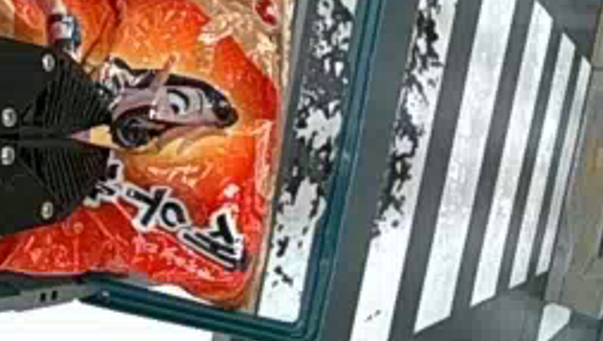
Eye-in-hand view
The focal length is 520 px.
The actual distance between pixel column 356, row 311 and pixel column 387, row 25 is close to 1.31m.
The estimated depth of pixel column 527, row 163 from the camera is 4.32m.
By my estimate, pixel column 415, row 94 is 2.51m from the camera.
Measured point to point, pixel column 527, row 163 and pixel column 313, row 122 are 3.02m apart.
The picture puts pixel column 387, row 25 at a depth of 2.16m.
